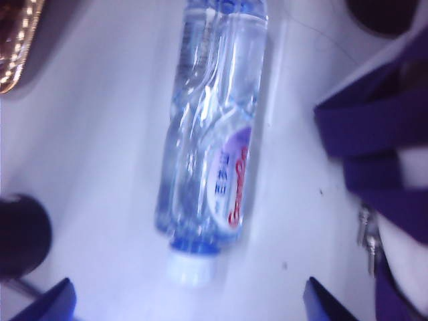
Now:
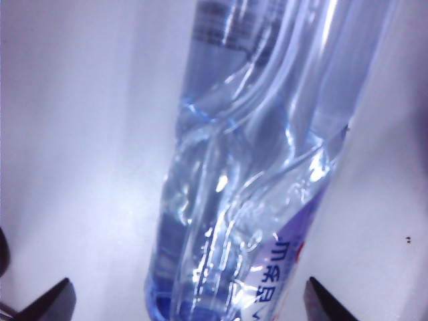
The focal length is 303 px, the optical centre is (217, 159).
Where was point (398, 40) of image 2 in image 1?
[287, 74]
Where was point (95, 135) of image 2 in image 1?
[125, 145]
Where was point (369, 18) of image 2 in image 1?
[271, 66]
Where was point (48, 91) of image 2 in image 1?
[99, 121]
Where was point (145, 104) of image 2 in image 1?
[155, 123]
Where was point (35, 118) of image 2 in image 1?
[89, 138]
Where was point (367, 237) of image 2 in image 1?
[297, 192]
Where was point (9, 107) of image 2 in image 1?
[73, 133]
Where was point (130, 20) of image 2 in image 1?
[149, 79]
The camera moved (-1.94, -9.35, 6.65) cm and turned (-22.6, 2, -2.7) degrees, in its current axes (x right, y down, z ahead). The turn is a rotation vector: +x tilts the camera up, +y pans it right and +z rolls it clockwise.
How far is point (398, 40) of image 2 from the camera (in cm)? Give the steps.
Same point in image 1: (287, 74)
Lens distortion: small
Without the rotation = (287, 74) rotated by (22.6, -2, 2.7) degrees = (298, -74)
Disparity in y = -74 − 40 = -114 px
Pixels from centre = -74 − 159 = -233 px
Depth = (focal length × move down − pixels from centre × move ahead) / disparity = (303 × (-9.35) − (-233) × 6.65) / (-114) = (-2833.05 − (-1549.45)) / (-114) = -1283.6 / (-114) = 11.3 cm
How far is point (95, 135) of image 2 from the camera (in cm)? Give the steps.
Same point in image 1: (125, 145)
Lens distortion: small
Without the rotation = (125, 145) rotated by (22.6, -2, 2.7) degrees = (106, 10)
Disparity in y = 10 − 135 = -125 px
Pixels from centre = 10 − 159 = -149 px
Depth = (focal length × move down − pixels from centre × move ahead) / disparity = (303 × (-9.35) − (-149) × 6.65) / (-125) = (-2833.05 − (-990.85)) / (-125) = -1842.2 / (-125) = 14.7 cm
